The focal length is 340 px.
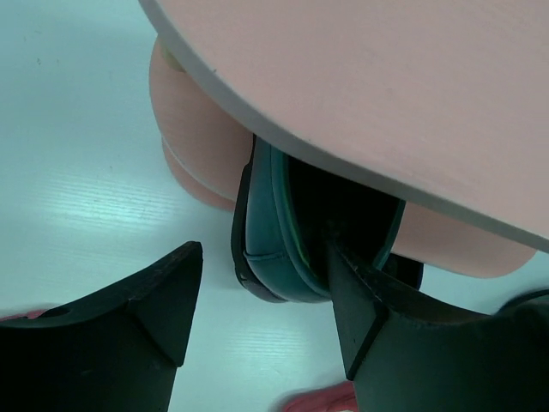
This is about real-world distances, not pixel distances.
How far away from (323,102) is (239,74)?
0.072 feet

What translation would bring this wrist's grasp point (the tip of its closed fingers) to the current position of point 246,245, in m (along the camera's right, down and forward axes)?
(-0.013, 0.005, 0.056)

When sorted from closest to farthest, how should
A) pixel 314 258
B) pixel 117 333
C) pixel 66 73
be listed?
1. pixel 117 333
2. pixel 314 258
3. pixel 66 73

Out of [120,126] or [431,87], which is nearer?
[431,87]

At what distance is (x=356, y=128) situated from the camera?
0.287 ft

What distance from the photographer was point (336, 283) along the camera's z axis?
0.13 m

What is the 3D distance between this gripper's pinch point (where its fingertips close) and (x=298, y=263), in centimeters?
1.8

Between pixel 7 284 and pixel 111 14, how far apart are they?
1.104ft

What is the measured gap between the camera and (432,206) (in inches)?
4.05

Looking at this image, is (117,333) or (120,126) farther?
(120,126)

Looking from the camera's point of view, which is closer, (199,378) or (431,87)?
(431,87)

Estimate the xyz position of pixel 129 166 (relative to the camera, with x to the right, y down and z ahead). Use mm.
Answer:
(-178, -53, 403)

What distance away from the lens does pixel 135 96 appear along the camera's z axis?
408mm

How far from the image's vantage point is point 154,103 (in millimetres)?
233

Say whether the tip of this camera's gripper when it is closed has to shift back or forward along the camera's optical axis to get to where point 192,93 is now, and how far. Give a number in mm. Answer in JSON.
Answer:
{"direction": "forward", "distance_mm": 90}

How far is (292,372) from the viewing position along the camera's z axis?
450 mm

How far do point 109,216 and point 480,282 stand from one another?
56.2 centimetres

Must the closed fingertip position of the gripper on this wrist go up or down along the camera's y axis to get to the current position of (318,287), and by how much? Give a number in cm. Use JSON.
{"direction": "down", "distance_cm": 1.9}

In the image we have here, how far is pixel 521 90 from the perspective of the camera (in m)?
0.10

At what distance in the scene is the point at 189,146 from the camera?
237 mm

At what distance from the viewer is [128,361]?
77 mm

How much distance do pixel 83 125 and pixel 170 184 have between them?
0.12m

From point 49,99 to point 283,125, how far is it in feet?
1.36

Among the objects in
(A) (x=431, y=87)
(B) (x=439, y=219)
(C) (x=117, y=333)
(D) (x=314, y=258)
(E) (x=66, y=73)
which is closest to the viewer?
(C) (x=117, y=333)

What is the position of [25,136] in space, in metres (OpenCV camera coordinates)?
(-0.284, -0.083, 0.374)

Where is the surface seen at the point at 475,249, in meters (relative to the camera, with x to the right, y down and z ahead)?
(0.179, 0.035, 0.300)

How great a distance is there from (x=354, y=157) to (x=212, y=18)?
0.158 feet
